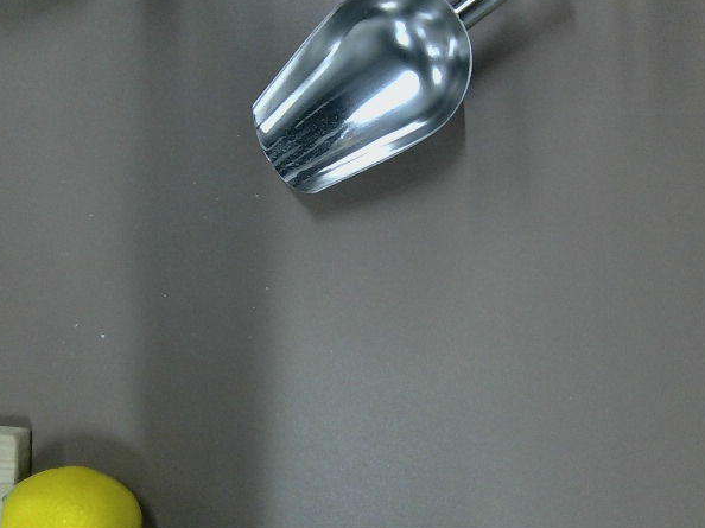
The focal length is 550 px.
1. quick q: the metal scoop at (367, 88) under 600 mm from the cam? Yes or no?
yes
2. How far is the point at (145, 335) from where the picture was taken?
I'd estimate 380 mm.
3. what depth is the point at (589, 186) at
Approximately 364 mm.
